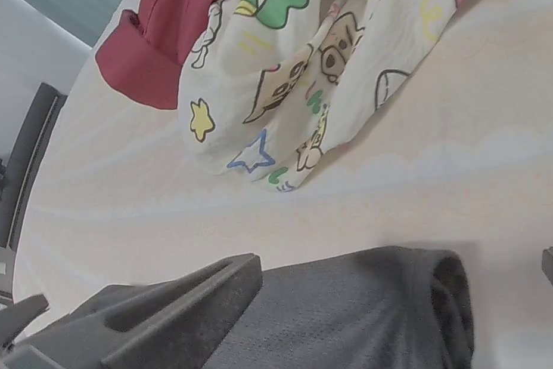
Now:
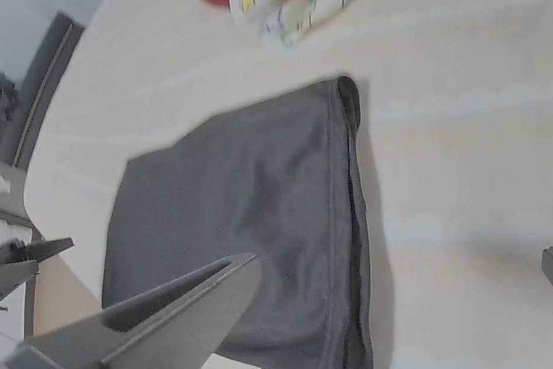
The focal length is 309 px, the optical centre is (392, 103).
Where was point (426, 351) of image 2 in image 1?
out of view
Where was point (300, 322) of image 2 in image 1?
out of view
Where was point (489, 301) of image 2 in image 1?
out of view
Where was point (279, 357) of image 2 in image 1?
out of view
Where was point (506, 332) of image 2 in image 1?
out of view
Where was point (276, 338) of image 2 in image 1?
out of view
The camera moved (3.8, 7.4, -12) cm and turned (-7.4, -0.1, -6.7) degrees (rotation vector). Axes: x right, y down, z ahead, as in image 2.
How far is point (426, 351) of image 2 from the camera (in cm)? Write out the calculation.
Same point in image 1: out of view, so can't triangulate
Depth: about 14.2 cm
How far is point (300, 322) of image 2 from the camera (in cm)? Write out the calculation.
Same point in image 1: out of view, so can't triangulate
Depth: about 15.2 cm
